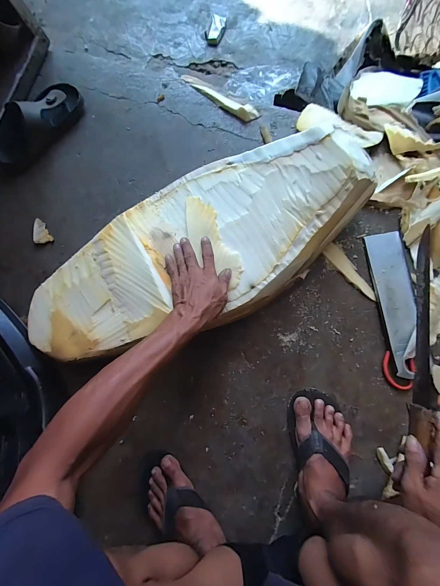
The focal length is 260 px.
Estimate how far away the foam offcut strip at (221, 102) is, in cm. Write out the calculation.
Edge pixels: (191, 83), (256, 119)
Real size ≈ 18.2 cm
Size in pixels = sqrt((256 - 191)^2 + (119 - 83)^2) = 74 px
Distance from the camera = focal length * real size / size in pixels = 260 * 18.2 / 74 = 63.9 cm
